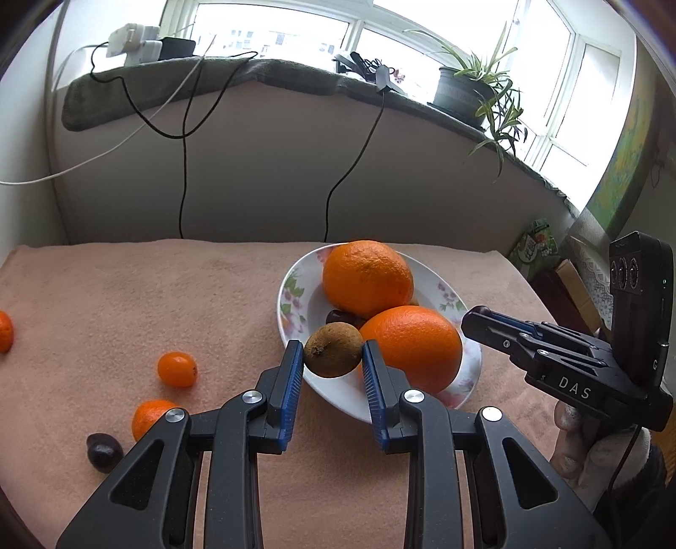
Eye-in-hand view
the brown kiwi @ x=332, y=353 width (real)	1 in
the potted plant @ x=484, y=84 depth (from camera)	12 in
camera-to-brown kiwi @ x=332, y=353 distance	4 in
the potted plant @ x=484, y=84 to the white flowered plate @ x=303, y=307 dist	19 in
